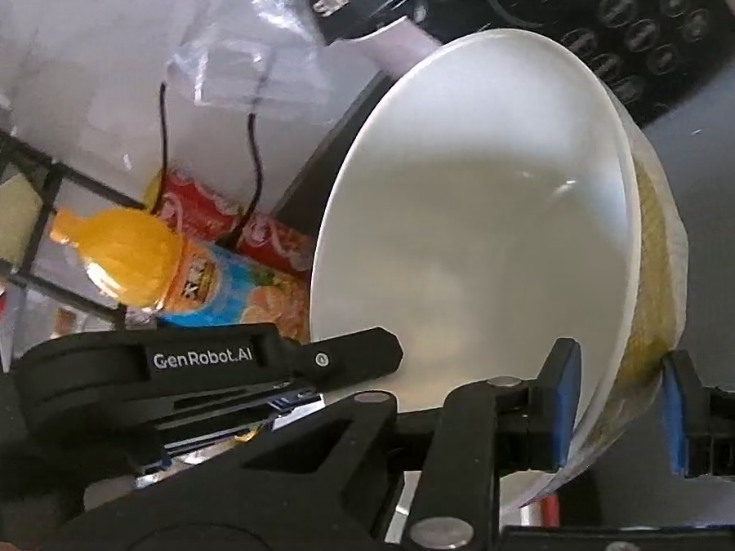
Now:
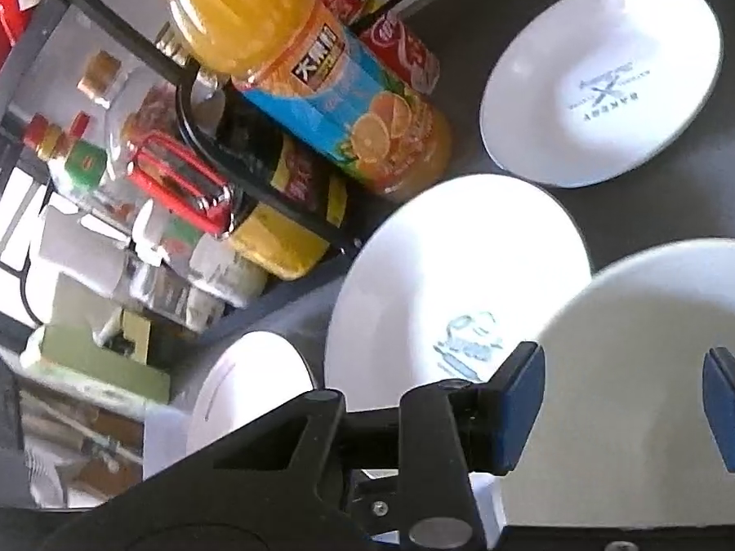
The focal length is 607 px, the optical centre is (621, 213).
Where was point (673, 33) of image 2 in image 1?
hidden
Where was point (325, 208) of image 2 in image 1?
hidden
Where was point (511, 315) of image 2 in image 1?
hidden
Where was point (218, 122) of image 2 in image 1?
hidden
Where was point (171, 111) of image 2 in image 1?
hidden
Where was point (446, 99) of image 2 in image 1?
hidden
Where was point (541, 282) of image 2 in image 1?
hidden
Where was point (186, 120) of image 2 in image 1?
hidden
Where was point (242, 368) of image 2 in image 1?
hidden
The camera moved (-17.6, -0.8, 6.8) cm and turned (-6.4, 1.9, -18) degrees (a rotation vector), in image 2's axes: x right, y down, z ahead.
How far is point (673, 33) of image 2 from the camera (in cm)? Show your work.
Same point in image 1: hidden, so can't triangulate
Estimated depth: about 40.3 cm
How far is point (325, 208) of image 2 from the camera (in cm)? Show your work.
Same point in image 1: hidden, so can't triangulate
Estimated depth: about 40.9 cm
